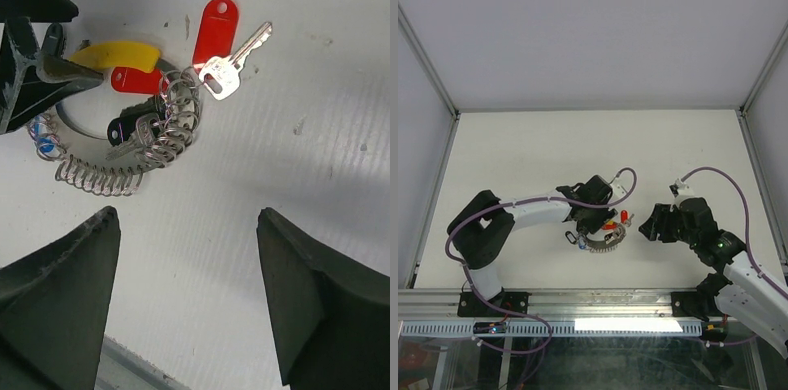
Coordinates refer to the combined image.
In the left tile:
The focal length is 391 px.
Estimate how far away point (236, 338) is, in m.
0.242
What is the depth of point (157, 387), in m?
0.276
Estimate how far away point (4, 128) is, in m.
0.231
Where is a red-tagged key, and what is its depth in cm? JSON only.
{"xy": [218, 26], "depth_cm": 23.5}
